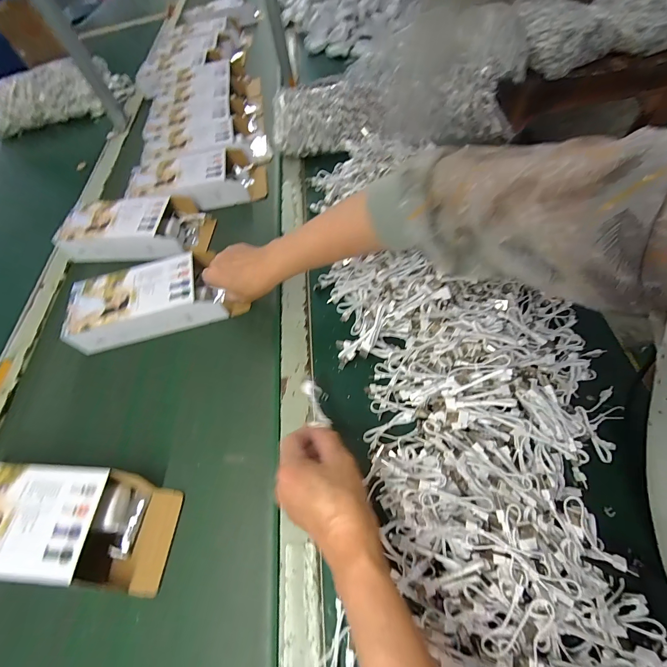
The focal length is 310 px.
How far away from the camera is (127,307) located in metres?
0.454

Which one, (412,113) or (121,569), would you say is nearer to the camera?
(121,569)

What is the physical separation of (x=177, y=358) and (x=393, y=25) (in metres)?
1.042

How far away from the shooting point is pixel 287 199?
1.946ft

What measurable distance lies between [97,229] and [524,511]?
2.346 ft

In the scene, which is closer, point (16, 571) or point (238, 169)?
point (16, 571)

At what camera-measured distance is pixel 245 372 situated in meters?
0.539

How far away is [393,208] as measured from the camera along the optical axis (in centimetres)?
29.3

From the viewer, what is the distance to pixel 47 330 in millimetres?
515

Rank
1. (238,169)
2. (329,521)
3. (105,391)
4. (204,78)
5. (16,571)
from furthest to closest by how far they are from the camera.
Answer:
(204,78) → (238,169) → (105,391) → (16,571) → (329,521)

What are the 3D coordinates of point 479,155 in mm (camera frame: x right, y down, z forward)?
(119, -145, 256)

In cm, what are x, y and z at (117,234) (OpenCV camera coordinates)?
(-36.8, -16.8, 53.5)

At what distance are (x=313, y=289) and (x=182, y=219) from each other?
309mm

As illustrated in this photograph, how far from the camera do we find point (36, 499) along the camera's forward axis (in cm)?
33.5

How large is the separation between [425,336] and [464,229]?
12.5 cm

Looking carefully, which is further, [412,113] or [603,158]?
[412,113]

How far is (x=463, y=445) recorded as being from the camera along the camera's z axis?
0.323 metres

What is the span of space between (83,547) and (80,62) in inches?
37.42

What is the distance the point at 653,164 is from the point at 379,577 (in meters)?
0.292

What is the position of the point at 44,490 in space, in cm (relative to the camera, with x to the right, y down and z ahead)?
(-31.1, 16.9, 33.8)

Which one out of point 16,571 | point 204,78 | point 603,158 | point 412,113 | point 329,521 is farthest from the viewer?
point 204,78

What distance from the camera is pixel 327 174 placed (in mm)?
526

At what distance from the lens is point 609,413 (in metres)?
0.359
